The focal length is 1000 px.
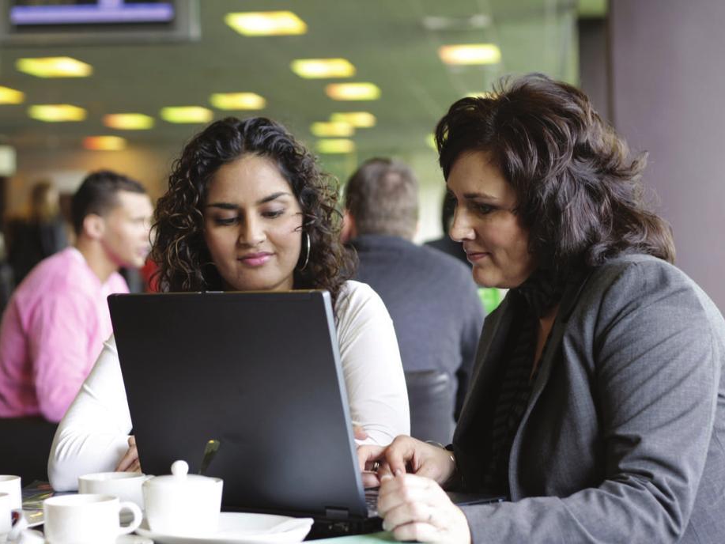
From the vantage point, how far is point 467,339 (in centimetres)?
335

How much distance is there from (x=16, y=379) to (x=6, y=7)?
205cm

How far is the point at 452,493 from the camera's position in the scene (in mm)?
1541

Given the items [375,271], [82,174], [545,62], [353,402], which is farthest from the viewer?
[82,174]

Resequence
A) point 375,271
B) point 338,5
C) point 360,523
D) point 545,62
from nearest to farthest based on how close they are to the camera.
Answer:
1. point 360,523
2. point 375,271
3. point 338,5
4. point 545,62

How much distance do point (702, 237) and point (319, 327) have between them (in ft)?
9.71

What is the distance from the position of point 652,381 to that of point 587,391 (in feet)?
0.34

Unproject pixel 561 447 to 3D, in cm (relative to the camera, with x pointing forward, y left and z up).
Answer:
(137, -27, -24)

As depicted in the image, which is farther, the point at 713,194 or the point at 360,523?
the point at 713,194

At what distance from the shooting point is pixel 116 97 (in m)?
12.8

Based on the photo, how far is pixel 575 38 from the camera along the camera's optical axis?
8.12m

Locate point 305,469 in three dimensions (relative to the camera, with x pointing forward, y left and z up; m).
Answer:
(1.27, 0.07, -0.25)

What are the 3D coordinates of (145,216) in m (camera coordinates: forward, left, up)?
(3.79, 0.82, 0.21)

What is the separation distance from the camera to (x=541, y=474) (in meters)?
1.40

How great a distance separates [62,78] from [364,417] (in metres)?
10.3

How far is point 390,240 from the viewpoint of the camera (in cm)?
333

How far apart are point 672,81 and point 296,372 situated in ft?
10.2

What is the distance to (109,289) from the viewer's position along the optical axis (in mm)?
3641

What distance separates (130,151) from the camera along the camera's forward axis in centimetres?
1866

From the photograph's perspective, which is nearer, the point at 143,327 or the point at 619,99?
the point at 143,327

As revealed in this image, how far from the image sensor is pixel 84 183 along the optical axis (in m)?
3.73

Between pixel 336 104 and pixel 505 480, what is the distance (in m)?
12.5

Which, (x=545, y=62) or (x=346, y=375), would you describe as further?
(x=545, y=62)
